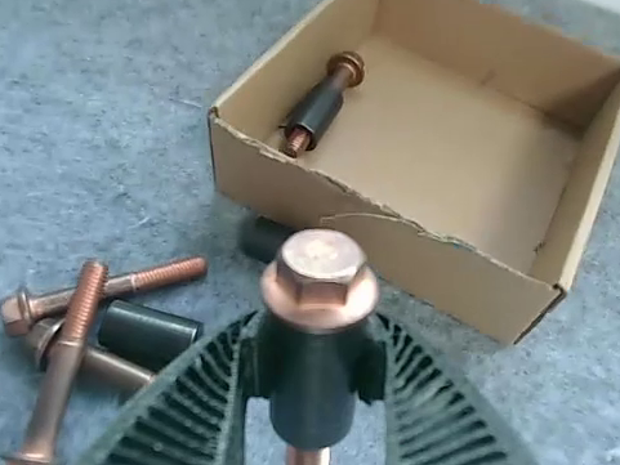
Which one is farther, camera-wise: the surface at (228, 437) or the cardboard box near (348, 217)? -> cardboard box near (348, 217)
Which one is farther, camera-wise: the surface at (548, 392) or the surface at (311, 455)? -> surface at (548, 392)
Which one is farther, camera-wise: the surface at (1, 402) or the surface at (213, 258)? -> surface at (213, 258)
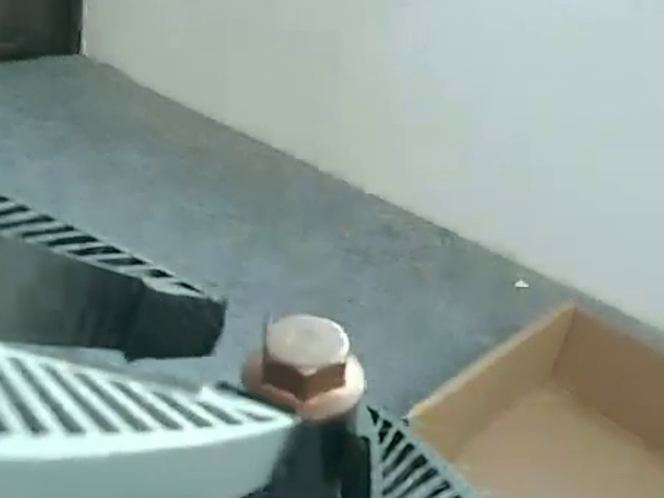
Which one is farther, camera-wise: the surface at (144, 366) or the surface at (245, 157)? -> surface at (245, 157)
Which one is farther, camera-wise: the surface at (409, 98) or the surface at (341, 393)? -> surface at (409, 98)
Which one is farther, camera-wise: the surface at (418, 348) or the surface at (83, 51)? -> surface at (83, 51)
